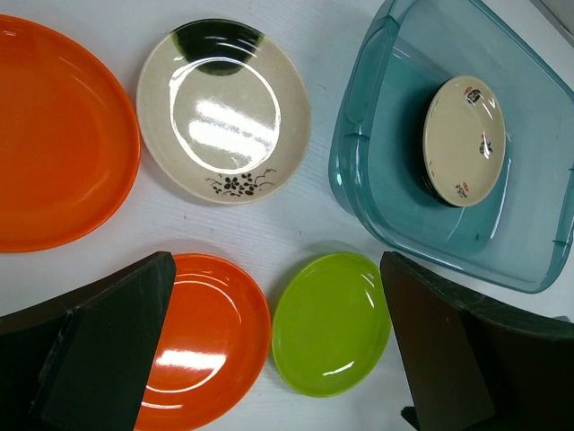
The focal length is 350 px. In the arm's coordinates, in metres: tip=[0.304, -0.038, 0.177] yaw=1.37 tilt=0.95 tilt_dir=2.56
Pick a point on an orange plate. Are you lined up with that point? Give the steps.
Orange plate: pixel (70, 132)
Spot straight below the gripper: (190, 233)
Gap right in the picture ≈ -0.086 m
Gap up in the picture ≈ 0.076 m
Picture right, in the arm's axes = (cos(yaw), sin(yaw)) = (cos(1.37), sin(1.37)) = (0.199, 0.980)
Picture up, in the arm's axes = (-sin(yaw), cos(yaw)) = (-0.980, 0.199)
Move = gap right × picture right + gap up × picture up = -0.086 × (0.199, 0.980) + 0.076 × (-0.980, 0.199) = (-0.092, -0.069) m
Target = tip + move = (0.304, -0.038) + (-0.092, -0.069) = (0.212, -0.107) m
Length of the move = √((-0.092)² + (-0.069)²) = 0.115 m
Lined up (within 0.02 m)? 0.115 ≥ 0.02, so no
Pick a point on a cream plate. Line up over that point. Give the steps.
Cream plate: pixel (224, 111)
Spot straight below the gripper: (190, 233)
Gap right in the picture ≈ 0.028 m
Gap up in the picture ≈ 0.105 m
Picture right, in the arm's axes = (cos(yaw), sin(yaw)) = (cos(1.37), sin(1.37)) = (0.199, 0.980)
Picture up, in the arm's axes = (-sin(yaw), cos(yaw)) = (-0.980, 0.199)
Move = gap right × picture right + gap up × picture up = 0.028 × (0.199, 0.980) + 0.105 × (-0.980, 0.199) = (-0.097, 0.048) m
Target = tip + move = (0.304, -0.038) + (-0.097, 0.048) = (0.207, 0.010) m
Length of the move = √((-0.097)² + 0.048²) = 0.108 m
Lined up to begin with (within 0.02 m)? 0.108 ≥ 0.02, so no
